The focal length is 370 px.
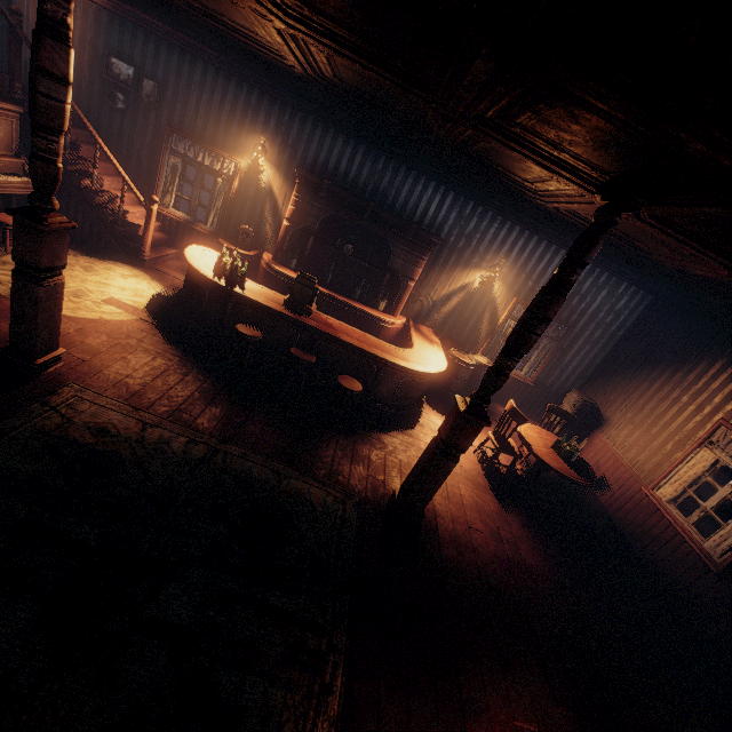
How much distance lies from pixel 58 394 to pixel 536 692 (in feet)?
17.9

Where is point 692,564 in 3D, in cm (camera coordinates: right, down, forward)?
(471, 286, 528)

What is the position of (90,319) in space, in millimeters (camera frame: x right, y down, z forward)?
(-3819, -643, 5082)

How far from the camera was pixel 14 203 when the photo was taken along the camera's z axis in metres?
6.26

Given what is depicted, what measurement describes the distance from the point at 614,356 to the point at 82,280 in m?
10.6

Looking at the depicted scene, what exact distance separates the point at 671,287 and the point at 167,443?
8827 millimetres

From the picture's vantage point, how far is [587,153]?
262 centimetres

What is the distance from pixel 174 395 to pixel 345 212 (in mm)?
4867

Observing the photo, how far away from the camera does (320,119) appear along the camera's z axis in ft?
22.9

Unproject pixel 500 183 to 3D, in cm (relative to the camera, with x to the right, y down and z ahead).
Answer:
(197, -267, 535)

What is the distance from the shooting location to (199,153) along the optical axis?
7.39 metres

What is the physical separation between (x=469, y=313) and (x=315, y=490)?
5.84 m

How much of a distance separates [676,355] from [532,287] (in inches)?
115

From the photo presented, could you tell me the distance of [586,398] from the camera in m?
8.00

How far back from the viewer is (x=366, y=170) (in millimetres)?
7379

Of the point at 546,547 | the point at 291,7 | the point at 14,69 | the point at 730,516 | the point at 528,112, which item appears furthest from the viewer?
the point at 730,516

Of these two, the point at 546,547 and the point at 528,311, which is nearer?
the point at 528,311

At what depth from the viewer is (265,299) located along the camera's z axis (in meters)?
5.81

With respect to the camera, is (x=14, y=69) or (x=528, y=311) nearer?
(x=528, y=311)

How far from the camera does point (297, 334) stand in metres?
5.86

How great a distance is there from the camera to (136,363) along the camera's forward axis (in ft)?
15.5

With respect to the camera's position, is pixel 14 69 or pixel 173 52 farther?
pixel 173 52

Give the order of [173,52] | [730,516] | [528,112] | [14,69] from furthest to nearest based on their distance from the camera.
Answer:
[730,516] > [173,52] > [14,69] > [528,112]
